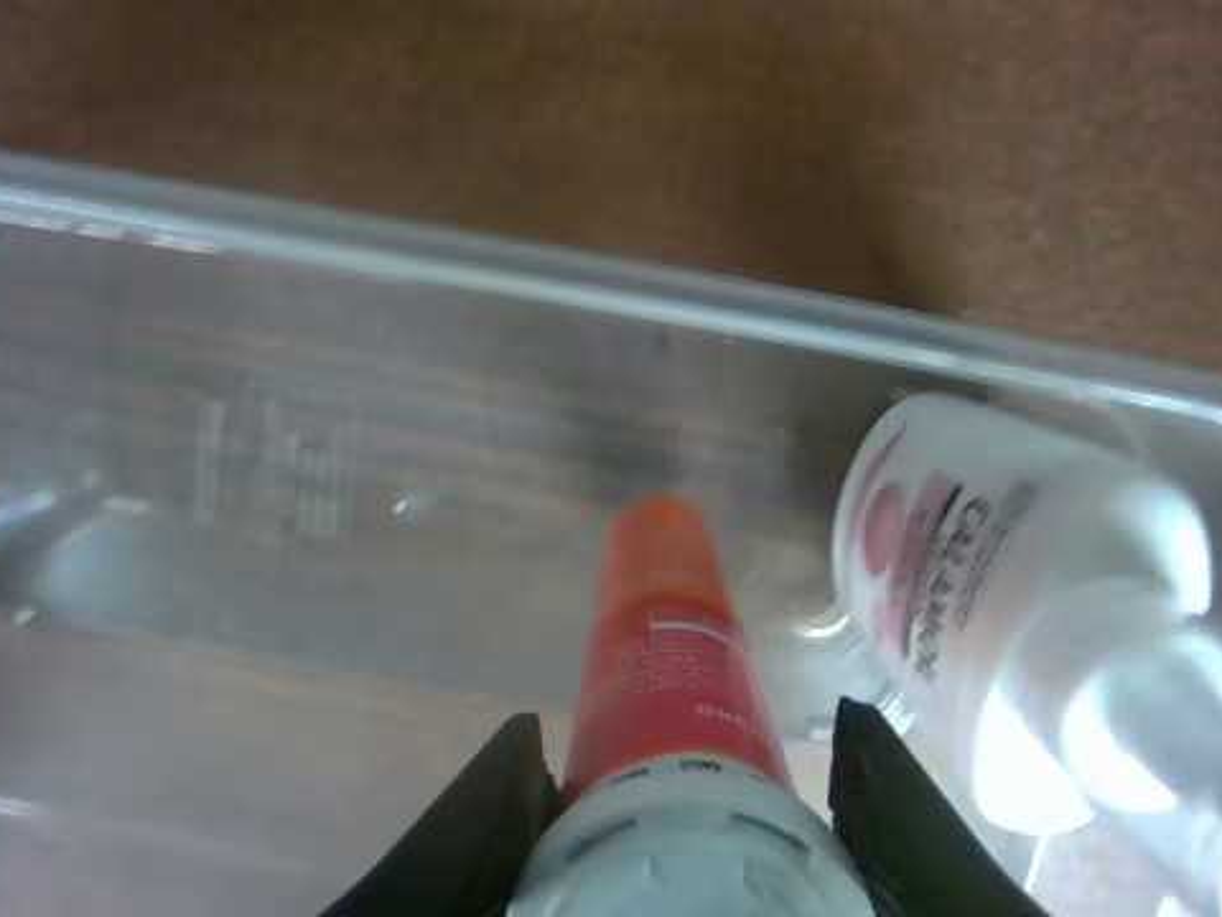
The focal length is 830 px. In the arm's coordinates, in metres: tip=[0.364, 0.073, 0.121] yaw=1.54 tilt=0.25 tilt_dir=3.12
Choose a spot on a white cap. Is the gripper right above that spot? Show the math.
White cap: at (681, 844)
Going straight down, the gripper lands at: (657, 506)
Gap right in the image ≈ 0.003 m
Gap up in the image ≈ 0.008 m (measured in the arm's xy plane; from this camera angle, the point appears below the landing spot)
Image right, in the arm's axes = (cos(yaw), sin(yaw)) = (cos(1.54), sin(1.54)) = (0.031, 1.000)
Image up, in the arm's axes = (-sin(yaw), cos(yaw)) = (-1.000, 0.031)
Move = gap right · image right + gap up · image up = 0.003 · (0.031, 1.000) + 0.008 · (-1.000, 0.031) = (-0.008, 0.003) m
Target = tip + move = (0.364, 0.073) + (-0.008, 0.003) = (0.356, 0.076) m
Length of the move = √((-0.008)² + 0.003²) = 0.009 m
Lined up (within 0.02 m)? 0.009 < 0.02, so yes
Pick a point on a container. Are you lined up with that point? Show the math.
Container: at (332, 411)
Going straight down, the gripper lands at: (657, 506)
Gap right in the image ≈ -0.087 m
Gap up in the image ≈ 0.023 m
Image right, in the arm's axes = (cos(yaw), sin(yaw)) = (cos(1.54), sin(1.54)) = (0.031, 1.000)
Image up, in the arm's axes = (-sin(yaw), cos(yaw)) = (-1.000, 0.031)
Move = gap right · image right + gap up · image up = -0.087 · (0.031, 1.000) + 0.023 · (-1.000, 0.031) = (-0.026, -0.086) m
Target = tip + move = (0.364, 0.073) + (-0.026, -0.086) = (0.338, -0.013) m
Length of the move = √((-0.026)² + (-0.086)²) = 0.090 m
Lined up (within 0.02 m)? 0.090 ≥ 0.02, so no
